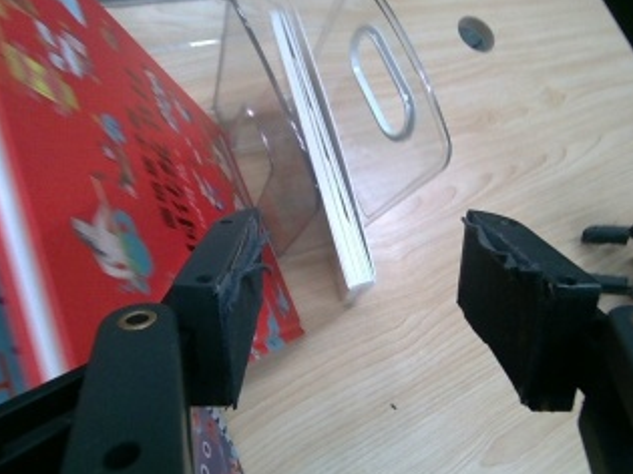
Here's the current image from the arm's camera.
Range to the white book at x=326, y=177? 9.4in
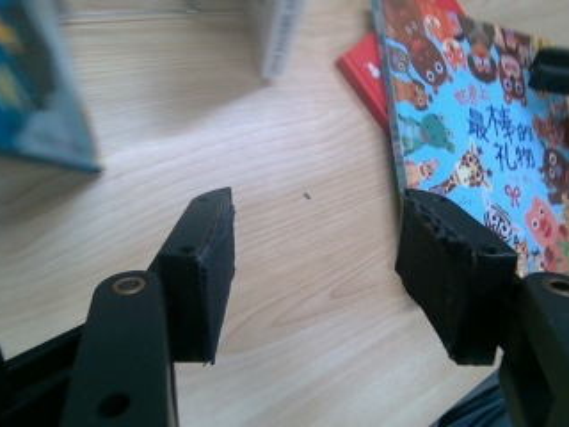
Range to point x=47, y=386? 2.4in
